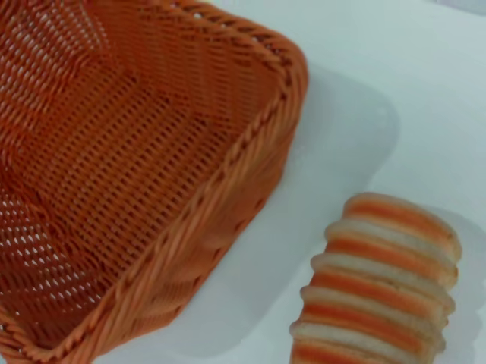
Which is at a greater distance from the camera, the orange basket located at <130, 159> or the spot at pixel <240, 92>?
the orange basket located at <130, 159>
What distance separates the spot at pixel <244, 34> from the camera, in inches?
about 9.3 in
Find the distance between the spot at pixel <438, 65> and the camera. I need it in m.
about 0.288 m
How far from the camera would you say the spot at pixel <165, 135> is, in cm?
about 33.8 cm
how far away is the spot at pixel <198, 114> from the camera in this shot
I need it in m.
about 0.330 m
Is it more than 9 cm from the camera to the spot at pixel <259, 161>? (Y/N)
Y
